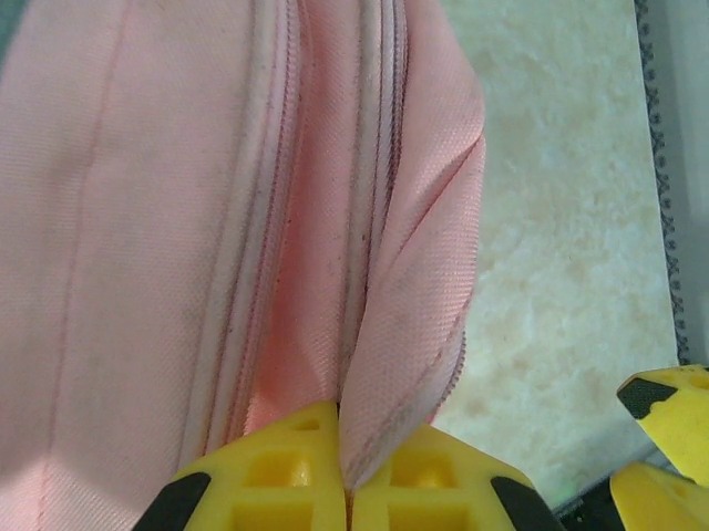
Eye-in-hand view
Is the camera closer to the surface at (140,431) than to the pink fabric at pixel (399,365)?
no
